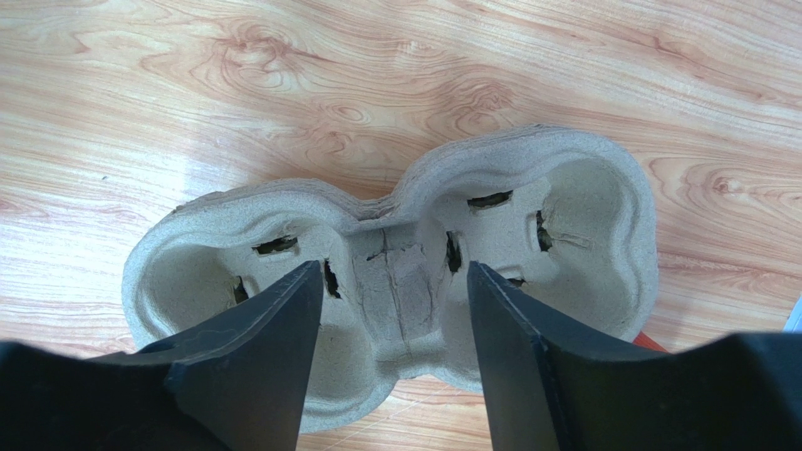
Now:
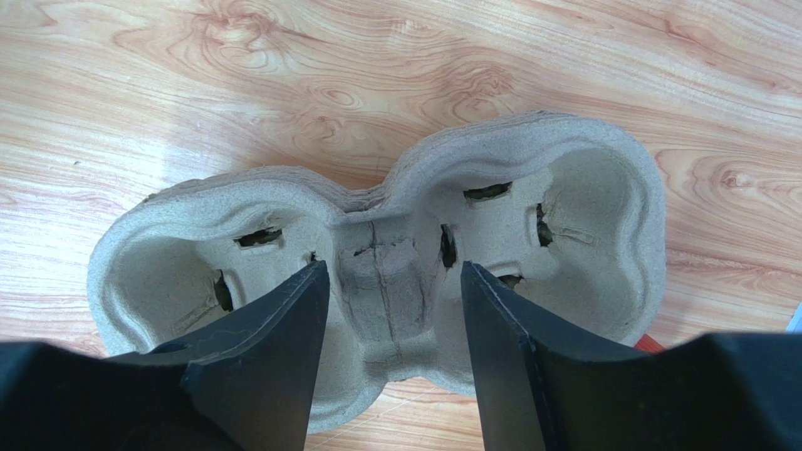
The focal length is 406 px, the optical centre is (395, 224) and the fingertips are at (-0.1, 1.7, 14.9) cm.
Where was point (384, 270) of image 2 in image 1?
[395, 273]
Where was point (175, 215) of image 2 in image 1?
[203, 225]
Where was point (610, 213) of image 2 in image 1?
[604, 218]
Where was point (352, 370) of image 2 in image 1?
[365, 369]
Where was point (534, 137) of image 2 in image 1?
[531, 149]
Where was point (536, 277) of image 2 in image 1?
[536, 280]
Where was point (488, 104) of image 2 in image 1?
[489, 117]
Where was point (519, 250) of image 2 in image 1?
[520, 255]
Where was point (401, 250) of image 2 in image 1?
[411, 255]
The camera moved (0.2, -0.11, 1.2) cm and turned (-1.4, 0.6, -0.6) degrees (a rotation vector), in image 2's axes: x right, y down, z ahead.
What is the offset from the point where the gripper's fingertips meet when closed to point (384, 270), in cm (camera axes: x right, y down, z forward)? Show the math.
Same point in image 1: (395, 273)
Lens distortion: small
With the camera's turn undone = (395, 273) rotated by (1.4, -0.6, 0.6) degrees = (390, 263)
Shift in y = 263 - 270 = -7 px, too small to triangulate
Depth ≈ 13.9 cm
Right of the camera = (x - centre x) · depth / focal length = (384 - 395) · 13.9 / 406 = -0.4 cm
Down from the camera = (y - centre y) · depth / focal length = (270 - 224) · 13.9 / 406 = 1.6 cm
From the fingertips = (right, down, depth) - fingertips = (-0.4, 1.6, 13.9) - (-0.1, 1.7, 14.9) = (-0.3, -0.1, -1.0) cm
Between the fingers? yes
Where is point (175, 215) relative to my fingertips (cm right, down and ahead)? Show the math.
Same point in image 1: (203, 225)
Lens distortion: small
With the camera's turn undone = (203, 225) rotated by (1.4, -0.6, 0.6) degrees = (198, 213)
Shift in x = 198 - 175 = 23 px
Pixels from centre = 198 - 395 = -197 px
Depth = (focal length · move right - pixels from centre · move ahead) / shift = (406 · 0.2 - (-197) · 1.2) / 23 = (81.2 - (-236.4)) / 23 = 317.6 / 23 = 13.8 cm
Right of the camera = (x - centre x) · depth / focal length = (175 - 395) · 13.8 / 406 = -7.5 cm
Down from the camera = (y - centre y) · depth / focal length = (215 - 224) · 13.8 / 406 = -0.3 cm
From the fingertips = (right, down, depth) - fingertips = (-7.5, -0.3, 13.8) - (-0.1, 1.7, 14.9) = (-7.4, -2.0, -1.1) cm
Between the fingers? no
